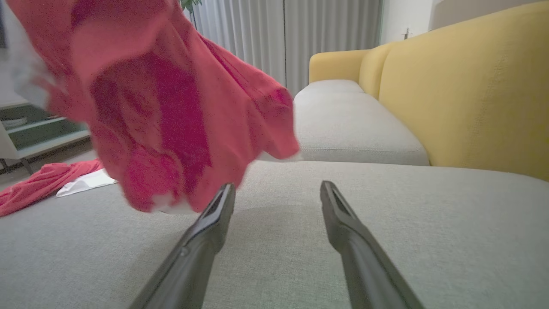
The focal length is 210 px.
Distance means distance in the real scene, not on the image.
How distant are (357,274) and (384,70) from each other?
5.227 feet

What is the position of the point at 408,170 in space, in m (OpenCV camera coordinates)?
(0.249, -0.002, 0.390)

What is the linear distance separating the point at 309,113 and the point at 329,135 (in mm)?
294

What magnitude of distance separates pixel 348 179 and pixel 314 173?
6.4 centimetres

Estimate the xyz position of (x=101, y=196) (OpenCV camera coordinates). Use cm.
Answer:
(-31.5, 4.6, 37.4)

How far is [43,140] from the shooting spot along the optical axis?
167.0 centimetres

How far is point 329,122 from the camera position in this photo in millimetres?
775

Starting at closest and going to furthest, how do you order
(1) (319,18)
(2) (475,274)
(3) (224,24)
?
(2) (475,274) < (1) (319,18) < (3) (224,24)

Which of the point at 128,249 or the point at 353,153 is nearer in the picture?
the point at 128,249

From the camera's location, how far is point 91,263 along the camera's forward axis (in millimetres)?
242

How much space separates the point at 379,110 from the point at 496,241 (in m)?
0.856

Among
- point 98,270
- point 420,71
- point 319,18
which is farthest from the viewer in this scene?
point 319,18

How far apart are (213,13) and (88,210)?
4145 mm

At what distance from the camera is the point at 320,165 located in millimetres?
435

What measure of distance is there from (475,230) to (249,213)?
280 millimetres

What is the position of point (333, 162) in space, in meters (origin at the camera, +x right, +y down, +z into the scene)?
(0.124, -0.018, 0.448)

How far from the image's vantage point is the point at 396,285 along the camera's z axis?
56mm

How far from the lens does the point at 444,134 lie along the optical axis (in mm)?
560

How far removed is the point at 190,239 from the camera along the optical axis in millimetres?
75

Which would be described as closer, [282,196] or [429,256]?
[429,256]

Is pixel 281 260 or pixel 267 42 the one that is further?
pixel 267 42

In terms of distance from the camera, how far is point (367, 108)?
3.222 ft

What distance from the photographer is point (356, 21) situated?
3102mm
